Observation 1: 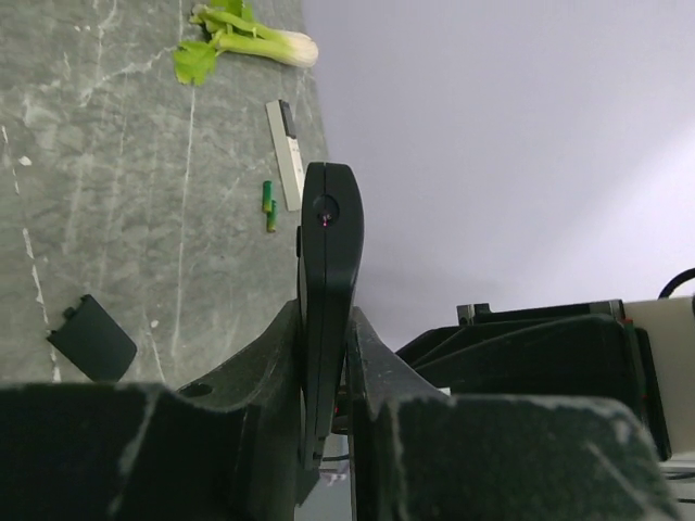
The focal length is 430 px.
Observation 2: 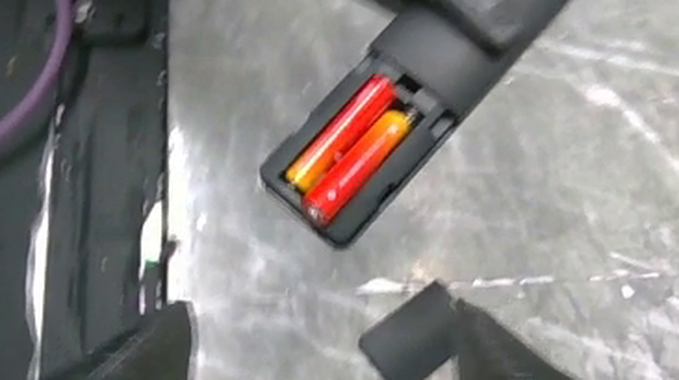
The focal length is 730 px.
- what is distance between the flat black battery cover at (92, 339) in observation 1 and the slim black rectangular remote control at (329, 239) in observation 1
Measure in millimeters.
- 257 mm
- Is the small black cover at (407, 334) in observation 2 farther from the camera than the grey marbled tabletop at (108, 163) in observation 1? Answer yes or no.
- yes
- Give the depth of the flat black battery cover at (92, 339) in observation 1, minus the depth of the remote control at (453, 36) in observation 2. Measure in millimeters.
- 49 mm
